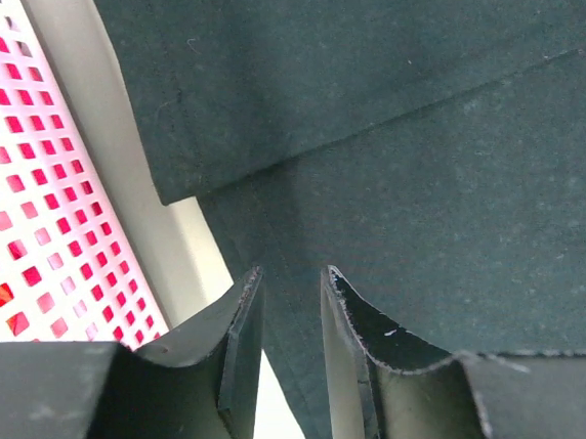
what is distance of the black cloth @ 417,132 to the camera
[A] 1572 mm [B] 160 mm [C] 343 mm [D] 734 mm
B
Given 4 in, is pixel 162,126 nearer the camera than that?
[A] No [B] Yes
A
